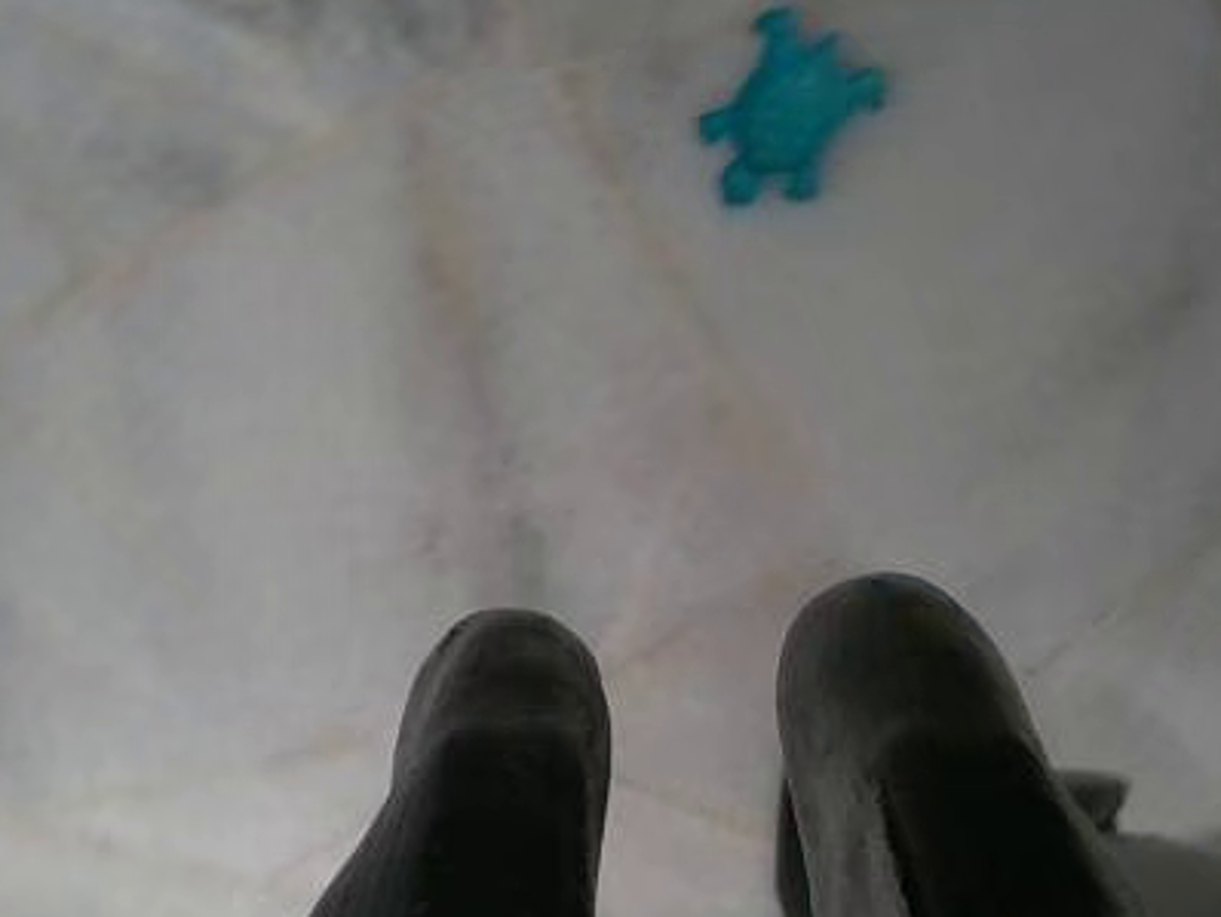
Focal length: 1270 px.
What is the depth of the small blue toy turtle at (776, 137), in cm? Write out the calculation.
Real size ≈ 9.1 cm
Edge pixels: (737, 205), (835, 35)
Size in pixels = √((835 − 737)² + (205 − 35)²) = 196 px
Distance from the camera = focal length × real size ÷ size in pixels = 1270 × 9.1 ÷ 196 = 59.0 cm
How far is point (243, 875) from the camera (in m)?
0.658
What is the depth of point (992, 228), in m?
0.598
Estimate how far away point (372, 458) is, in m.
0.632
